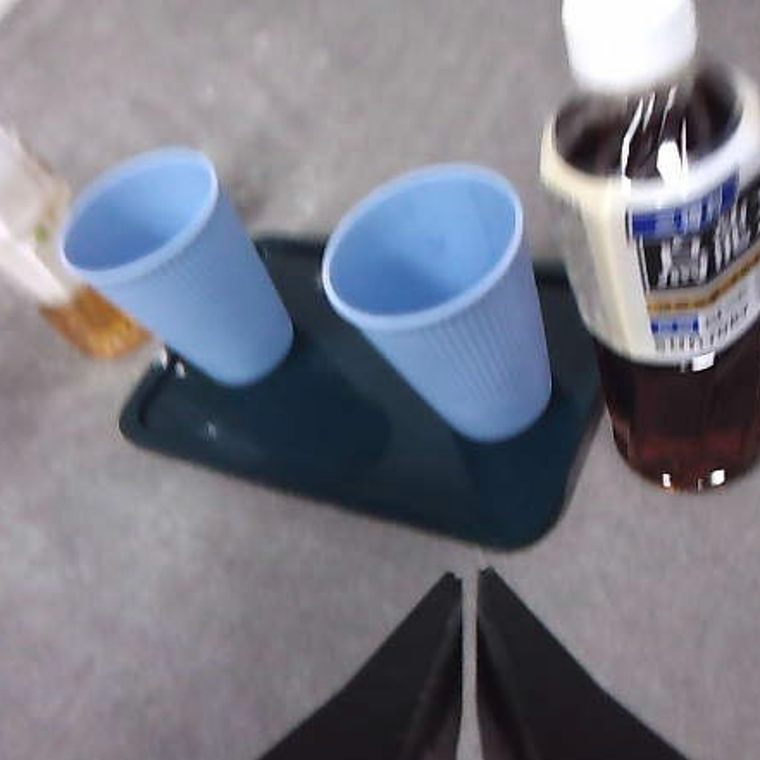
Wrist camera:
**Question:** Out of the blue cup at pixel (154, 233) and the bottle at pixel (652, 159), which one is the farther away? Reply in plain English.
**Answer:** Seen from the camera, of the blue cup at pixel (154, 233) and the bottle at pixel (652, 159) the further one is the blue cup.

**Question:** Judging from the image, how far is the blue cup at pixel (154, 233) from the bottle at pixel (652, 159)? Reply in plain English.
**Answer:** Measured point to point, the blue cup at pixel (154, 233) and the bottle at pixel (652, 159) are 29.9 cm apart.

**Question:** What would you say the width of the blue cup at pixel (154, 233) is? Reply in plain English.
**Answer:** Edge to edge, the blue cup at pixel (154, 233) spans 7.0 cm.

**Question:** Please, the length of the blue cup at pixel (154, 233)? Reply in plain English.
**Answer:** The estimated length of the blue cup at pixel (154, 233) is 12.1 cm.

